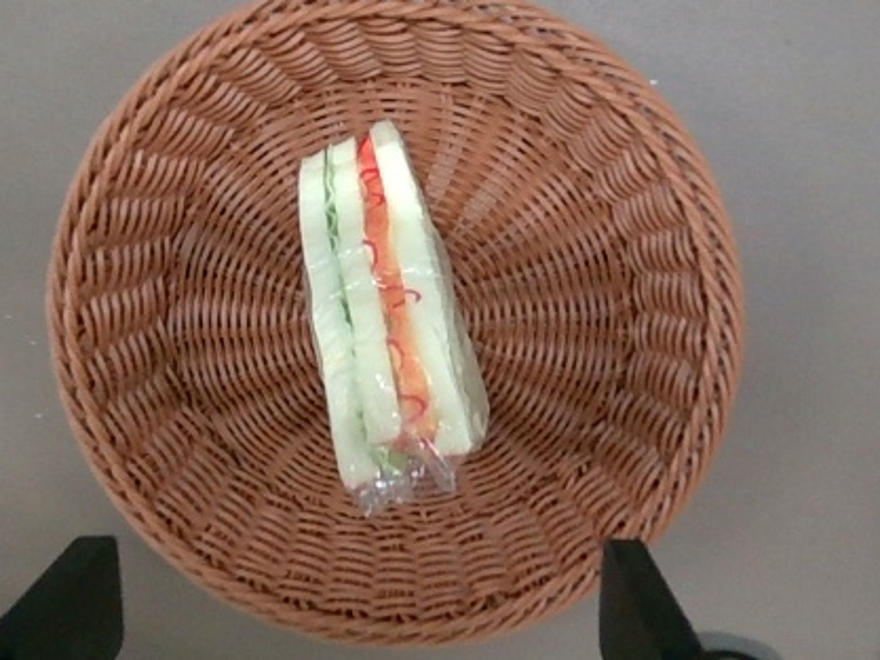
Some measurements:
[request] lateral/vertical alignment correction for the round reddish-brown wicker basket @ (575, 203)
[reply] 80 mm to the right / 56 mm up
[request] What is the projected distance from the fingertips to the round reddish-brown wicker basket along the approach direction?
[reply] 219 mm
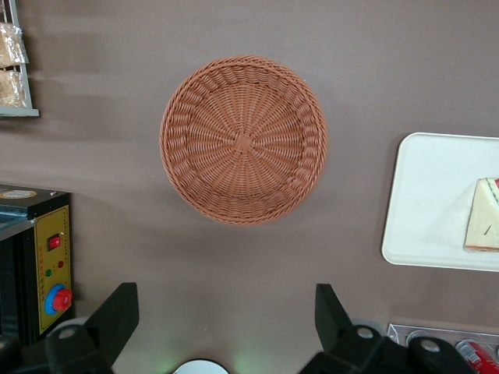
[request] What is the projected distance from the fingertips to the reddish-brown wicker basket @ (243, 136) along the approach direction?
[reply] 422 mm
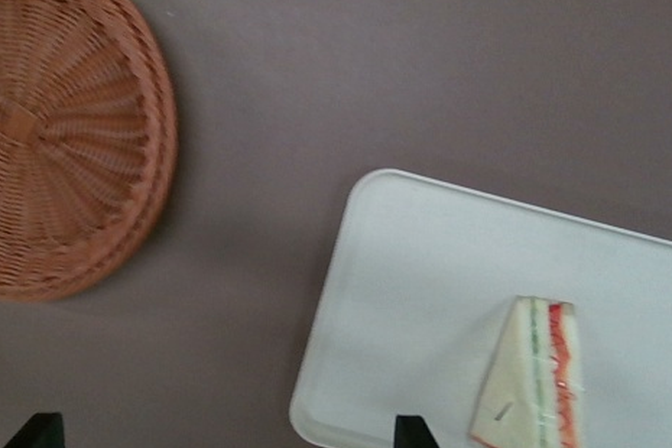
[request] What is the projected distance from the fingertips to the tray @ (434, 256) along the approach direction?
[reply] 325 mm
